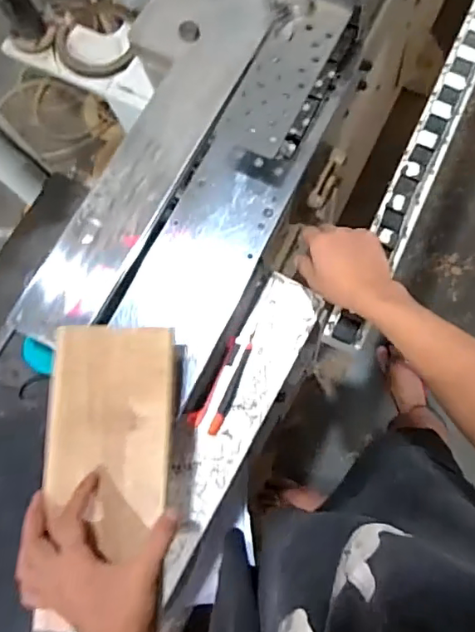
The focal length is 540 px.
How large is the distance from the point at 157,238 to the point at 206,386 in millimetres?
196

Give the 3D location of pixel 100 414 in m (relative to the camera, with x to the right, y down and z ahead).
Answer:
(-0.140, 0.099, 0.603)

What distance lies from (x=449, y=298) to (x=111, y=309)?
113.2 centimetres

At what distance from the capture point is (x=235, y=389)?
0.706 meters

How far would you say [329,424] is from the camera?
1.540 meters

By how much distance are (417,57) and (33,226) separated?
1.255 m

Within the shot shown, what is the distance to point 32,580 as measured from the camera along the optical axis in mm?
568

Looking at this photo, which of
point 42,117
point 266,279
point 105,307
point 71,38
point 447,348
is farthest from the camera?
point 42,117

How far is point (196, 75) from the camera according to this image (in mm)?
695

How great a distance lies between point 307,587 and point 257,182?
1.473 feet

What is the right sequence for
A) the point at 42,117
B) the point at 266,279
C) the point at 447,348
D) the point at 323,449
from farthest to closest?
the point at 42,117 > the point at 323,449 > the point at 266,279 > the point at 447,348

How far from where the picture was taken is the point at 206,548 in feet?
2.717

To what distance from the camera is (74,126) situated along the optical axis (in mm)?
1764

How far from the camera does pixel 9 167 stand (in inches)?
28.62

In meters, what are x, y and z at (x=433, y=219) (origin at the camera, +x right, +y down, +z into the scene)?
(0.619, -0.307, 1.608)

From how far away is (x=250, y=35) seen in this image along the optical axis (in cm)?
71.8

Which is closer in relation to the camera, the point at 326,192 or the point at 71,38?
the point at 326,192

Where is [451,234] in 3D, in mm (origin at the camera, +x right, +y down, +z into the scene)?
(656, -253, 1565)

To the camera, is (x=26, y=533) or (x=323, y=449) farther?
(x=323, y=449)

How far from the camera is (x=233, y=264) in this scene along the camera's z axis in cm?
65.9

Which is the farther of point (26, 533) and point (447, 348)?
point (26, 533)

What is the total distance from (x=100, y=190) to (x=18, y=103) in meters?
1.526

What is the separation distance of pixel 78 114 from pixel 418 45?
1.090 meters
